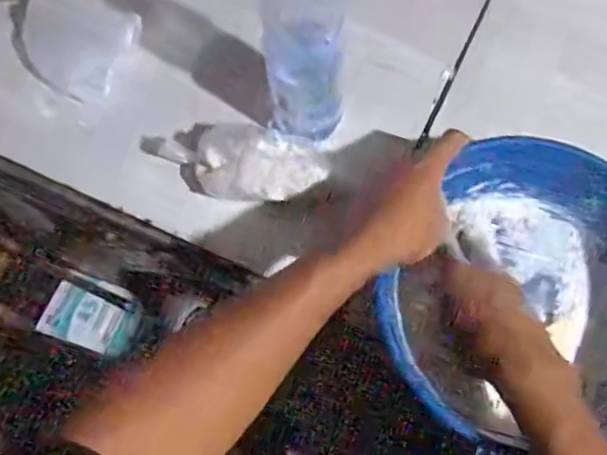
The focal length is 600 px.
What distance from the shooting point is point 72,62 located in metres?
0.632

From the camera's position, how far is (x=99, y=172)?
0.631 m

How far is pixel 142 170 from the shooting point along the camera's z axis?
649 millimetres

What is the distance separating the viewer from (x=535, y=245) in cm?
55.0

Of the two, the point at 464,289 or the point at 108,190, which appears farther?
the point at 108,190

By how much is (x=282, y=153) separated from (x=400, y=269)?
0.493ft

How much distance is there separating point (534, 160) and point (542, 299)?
130 millimetres

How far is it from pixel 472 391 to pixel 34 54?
524 mm

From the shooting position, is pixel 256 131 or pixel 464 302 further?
pixel 256 131

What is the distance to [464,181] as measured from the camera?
53.8cm

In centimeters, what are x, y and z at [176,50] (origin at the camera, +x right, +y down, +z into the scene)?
(-13.0, -18.6, 65.9)

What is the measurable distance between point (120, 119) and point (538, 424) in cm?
49.0

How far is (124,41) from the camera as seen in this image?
63.6 centimetres

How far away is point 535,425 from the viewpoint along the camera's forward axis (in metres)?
0.420

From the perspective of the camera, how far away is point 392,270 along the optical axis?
0.467 meters

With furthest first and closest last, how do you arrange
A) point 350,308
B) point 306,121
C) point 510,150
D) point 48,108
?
point 48,108 > point 306,121 > point 510,150 > point 350,308

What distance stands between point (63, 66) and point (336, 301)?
0.382 metres

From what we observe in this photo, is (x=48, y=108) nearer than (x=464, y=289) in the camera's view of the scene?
No

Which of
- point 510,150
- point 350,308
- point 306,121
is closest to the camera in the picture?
point 350,308

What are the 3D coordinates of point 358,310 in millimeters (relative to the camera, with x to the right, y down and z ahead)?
(44, 64, 454)

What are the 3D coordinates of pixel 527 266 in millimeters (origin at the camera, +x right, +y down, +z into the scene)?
(213, 37, 540)

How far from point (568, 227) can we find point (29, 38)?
55.9cm

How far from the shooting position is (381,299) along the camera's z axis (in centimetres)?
46.5
